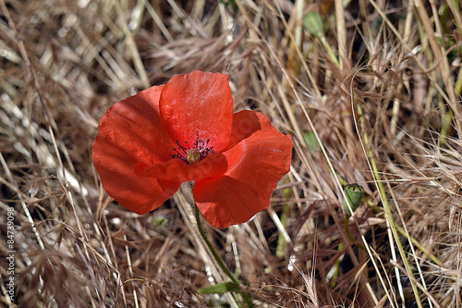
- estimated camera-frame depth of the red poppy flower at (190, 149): 23 cm
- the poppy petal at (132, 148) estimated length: 4 cm
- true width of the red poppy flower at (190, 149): 7 cm
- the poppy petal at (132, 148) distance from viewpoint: 22 cm
